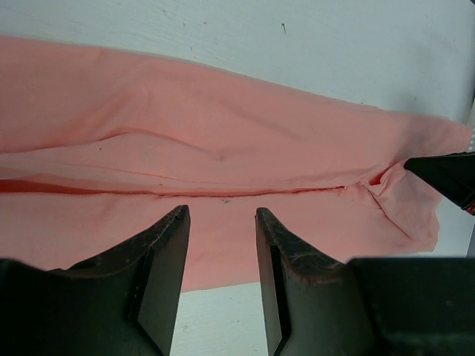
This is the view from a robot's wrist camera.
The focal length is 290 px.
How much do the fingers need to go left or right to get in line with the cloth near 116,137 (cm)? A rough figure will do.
About 9 centimetres to the left.
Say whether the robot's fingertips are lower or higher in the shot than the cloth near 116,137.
The robot's fingertips are lower in the shot.
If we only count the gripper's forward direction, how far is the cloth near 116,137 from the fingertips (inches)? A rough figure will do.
The cloth near 116,137: 4 inches.
